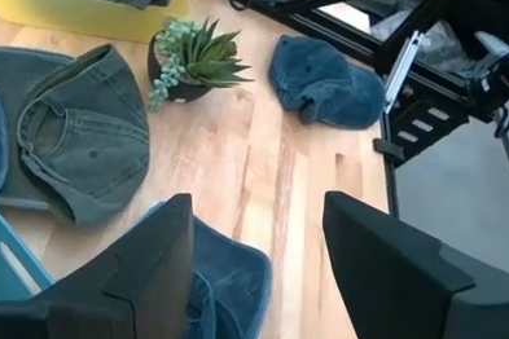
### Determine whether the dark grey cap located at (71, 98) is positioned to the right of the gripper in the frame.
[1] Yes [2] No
2

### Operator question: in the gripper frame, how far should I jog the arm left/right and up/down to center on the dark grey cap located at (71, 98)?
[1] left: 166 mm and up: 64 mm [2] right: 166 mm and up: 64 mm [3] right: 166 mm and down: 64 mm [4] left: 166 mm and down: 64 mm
4

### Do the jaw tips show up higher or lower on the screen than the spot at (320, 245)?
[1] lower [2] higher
2

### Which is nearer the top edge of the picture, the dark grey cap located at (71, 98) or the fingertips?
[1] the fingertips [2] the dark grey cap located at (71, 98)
2

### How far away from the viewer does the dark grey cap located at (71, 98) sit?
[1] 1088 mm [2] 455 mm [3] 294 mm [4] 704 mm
2

